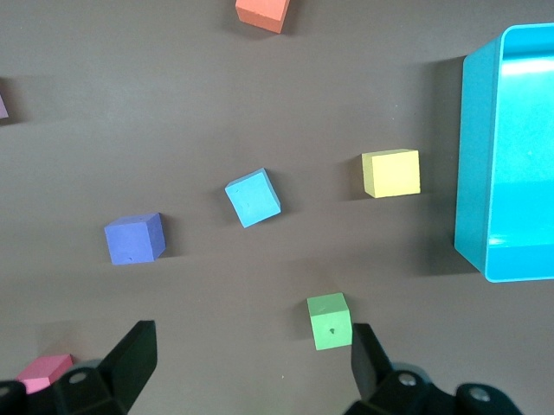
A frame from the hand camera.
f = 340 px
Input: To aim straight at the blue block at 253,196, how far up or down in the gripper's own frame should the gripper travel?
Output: 41 mm up
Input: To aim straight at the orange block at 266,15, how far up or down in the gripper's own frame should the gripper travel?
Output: 272 mm up
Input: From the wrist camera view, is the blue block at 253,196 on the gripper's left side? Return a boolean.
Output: True
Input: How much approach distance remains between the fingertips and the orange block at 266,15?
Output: About 288 mm
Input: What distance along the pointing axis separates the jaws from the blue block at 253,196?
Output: About 308 mm
